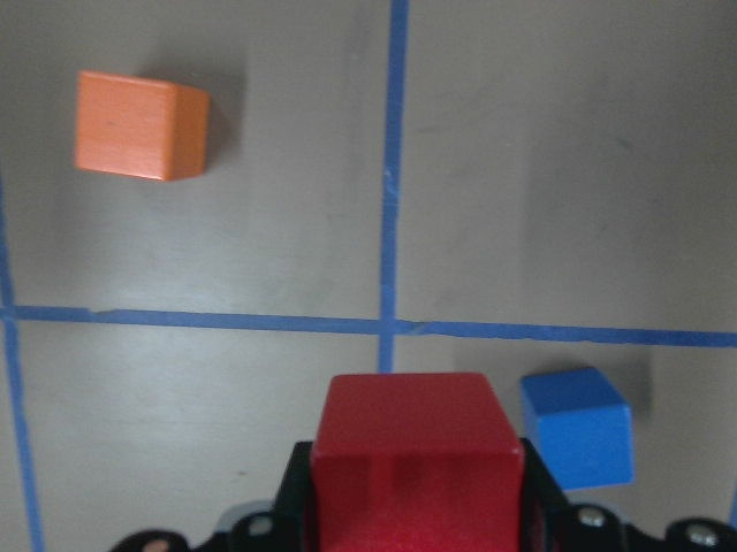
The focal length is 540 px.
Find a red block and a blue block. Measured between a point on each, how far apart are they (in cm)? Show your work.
Red block: at (418, 457), depth ≈ 12.4 cm
Blue block: at (577, 414), depth ≈ 28.5 cm
Gap across the image ≈ 10.4 cm
Depth gap = 28.5 − 12.4 = 16.1 cm
Total distance = √(gap across the image² + depth gap²) = √(10.4² + 16.1²) = 19.2 cm
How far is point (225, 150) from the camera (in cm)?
31.1
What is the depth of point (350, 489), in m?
0.125
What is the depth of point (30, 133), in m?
0.315
